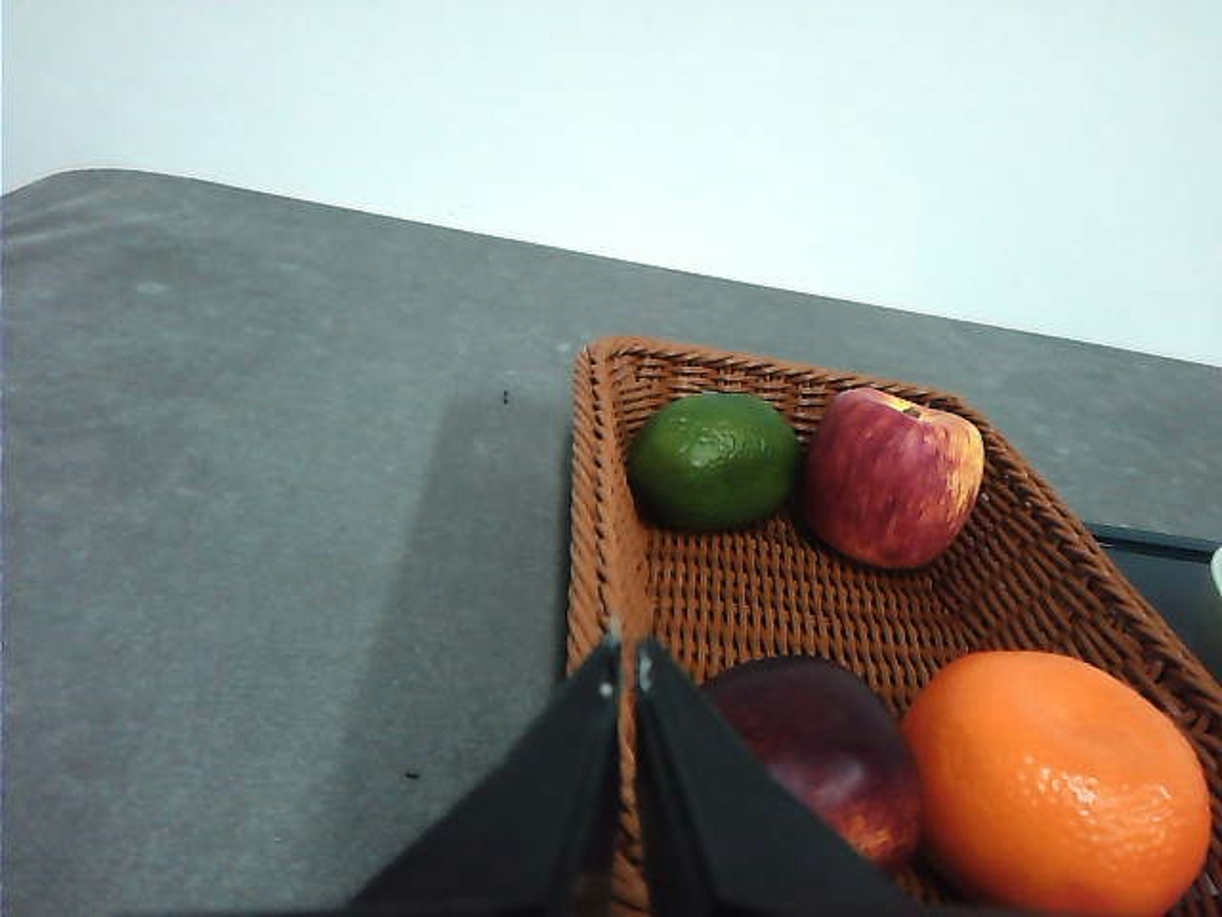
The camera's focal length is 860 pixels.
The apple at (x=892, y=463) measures 0.068 metres across.
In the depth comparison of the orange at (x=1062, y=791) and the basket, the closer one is the orange.
